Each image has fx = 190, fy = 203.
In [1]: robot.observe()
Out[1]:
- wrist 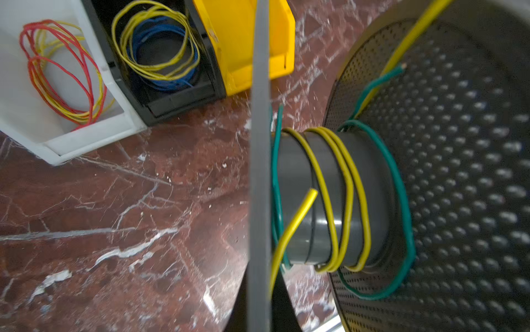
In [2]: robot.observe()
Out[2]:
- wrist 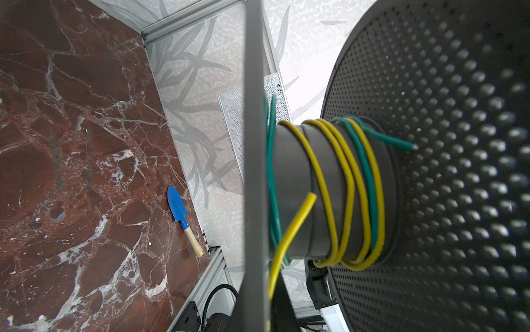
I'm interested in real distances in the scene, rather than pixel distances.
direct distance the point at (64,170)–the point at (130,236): 161 millimetres
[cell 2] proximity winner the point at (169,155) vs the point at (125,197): the point at (125,197)
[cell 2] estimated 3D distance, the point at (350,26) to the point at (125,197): 721 millimetres
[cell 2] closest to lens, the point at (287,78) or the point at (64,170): the point at (64,170)
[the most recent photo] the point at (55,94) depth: 316 millimetres
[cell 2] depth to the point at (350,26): 542 millimetres
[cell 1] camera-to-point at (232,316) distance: 63 millimetres
